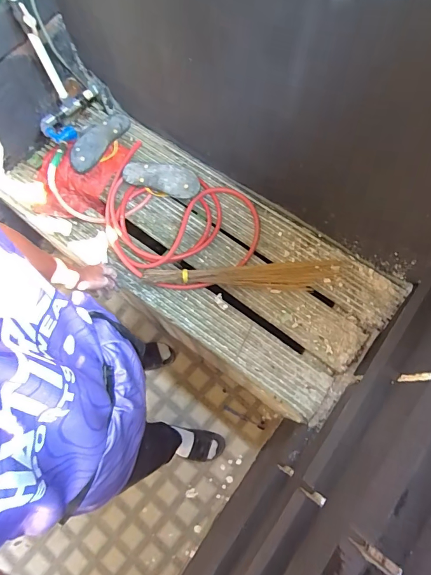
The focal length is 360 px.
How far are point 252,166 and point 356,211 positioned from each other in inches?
12.33

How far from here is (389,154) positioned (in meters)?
0.757

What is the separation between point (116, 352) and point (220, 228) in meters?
0.653

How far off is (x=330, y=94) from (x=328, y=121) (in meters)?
0.061

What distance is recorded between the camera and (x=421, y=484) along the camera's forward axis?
442 mm

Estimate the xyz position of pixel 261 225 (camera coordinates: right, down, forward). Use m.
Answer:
(0.142, -0.189, 1.114)

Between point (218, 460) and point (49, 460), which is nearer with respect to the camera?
point (49, 460)

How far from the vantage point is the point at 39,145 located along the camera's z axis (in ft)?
3.886

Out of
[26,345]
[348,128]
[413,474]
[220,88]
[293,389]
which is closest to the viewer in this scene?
[26,345]

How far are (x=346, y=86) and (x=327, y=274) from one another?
50.7cm

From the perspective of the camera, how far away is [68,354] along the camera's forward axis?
0.426 meters

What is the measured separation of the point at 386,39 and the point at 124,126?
2.788 feet

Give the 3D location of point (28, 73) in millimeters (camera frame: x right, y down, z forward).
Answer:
(-507, -583, 1011)

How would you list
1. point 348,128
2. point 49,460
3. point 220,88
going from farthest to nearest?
point 220,88 > point 348,128 > point 49,460

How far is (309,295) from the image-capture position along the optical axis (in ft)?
3.467

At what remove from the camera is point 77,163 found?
1.164 metres

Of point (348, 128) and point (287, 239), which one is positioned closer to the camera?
point (348, 128)

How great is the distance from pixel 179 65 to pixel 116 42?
8.41 inches

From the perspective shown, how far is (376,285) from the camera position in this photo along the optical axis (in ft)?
3.398

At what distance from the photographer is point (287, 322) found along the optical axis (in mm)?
1042

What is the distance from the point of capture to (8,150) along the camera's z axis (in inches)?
46.09

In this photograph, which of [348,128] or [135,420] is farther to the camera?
[348,128]

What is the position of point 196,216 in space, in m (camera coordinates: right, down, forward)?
(-0.058, -0.221, 1.146)
